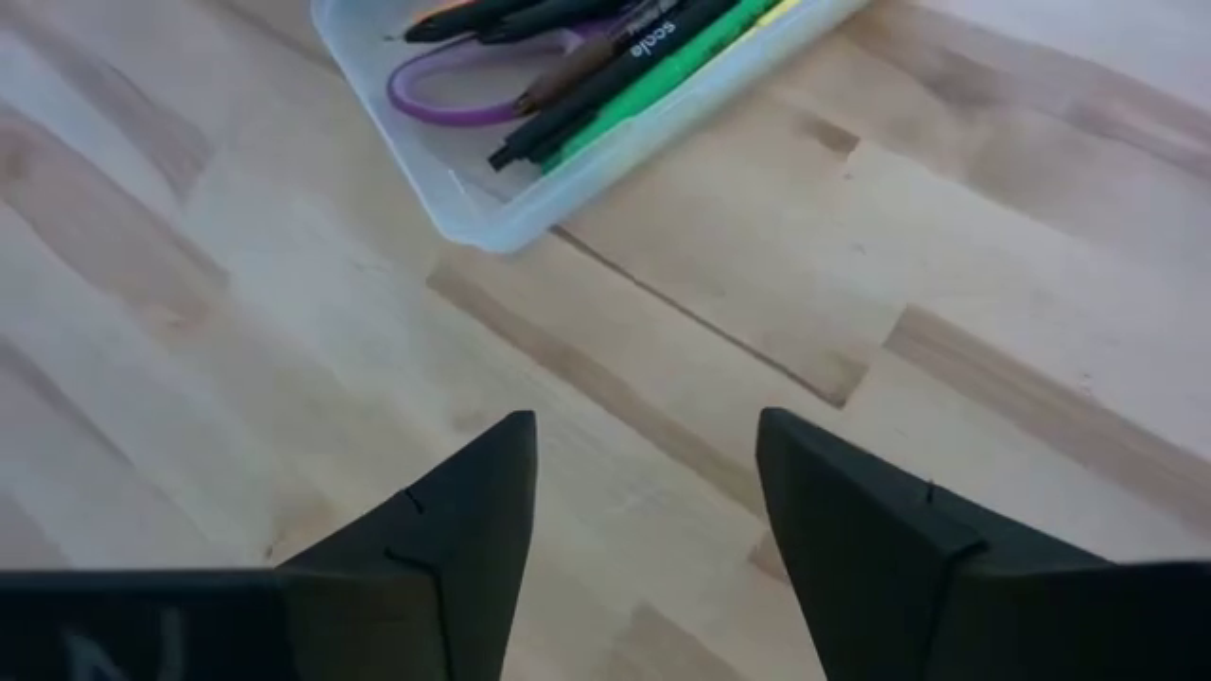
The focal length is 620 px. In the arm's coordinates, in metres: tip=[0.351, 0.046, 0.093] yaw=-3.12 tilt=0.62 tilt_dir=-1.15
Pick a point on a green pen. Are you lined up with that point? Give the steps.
Green pen: at (704, 46)
Going straight down, the gripper lands at: (719, 456)
Offset right in the image ≈ 0.001 m
Offset up in the image ≈ 0.145 m
Image right, in the arm's axes = (cos(yaw), sin(yaw)) = (cos(-3.12), sin(-3.12)) = (-1.000, -0.022)
Image up, in the arm's axes = (-sin(yaw), cos(yaw)) = (0.022, -1.000)
Move = offset right × image right + offset up × image up = 0.001 × (-1.000, -0.022) + 0.145 × (0.022, -1.000) = (0.002, -0.145) m
Goal = tip + move = (0.351, 0.046) + (0.002, -0.145) = (0.353, -0.099) m
Distance to move = √(0.002² + (-0.145)²) = 0.145 m
Lined up (within 0.02 m)? 0.145 ≥ 0.02, so no
